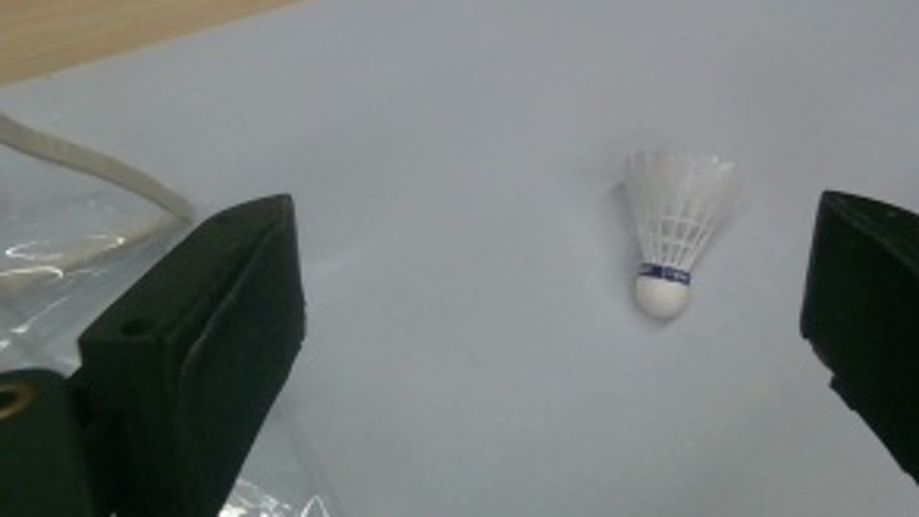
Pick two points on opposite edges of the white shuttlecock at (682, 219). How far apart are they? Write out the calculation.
Real size ≈ 7.7 cm
Endpoints: (682, 151), (682, 308)
Apparent size = 308 − 151 = 157 px
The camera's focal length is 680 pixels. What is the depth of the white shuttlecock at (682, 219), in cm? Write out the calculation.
Distance = focal length × real size / apparent size = 680 × 7.7 / 157 = 33.4 cm
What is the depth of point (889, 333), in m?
0.081
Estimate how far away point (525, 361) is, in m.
0.323
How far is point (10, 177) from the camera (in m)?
0.314
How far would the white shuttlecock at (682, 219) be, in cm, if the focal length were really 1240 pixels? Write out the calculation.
Distance = focal length × real size / apparent size = 1240 × 7.7 / 157 = 60.8 cm
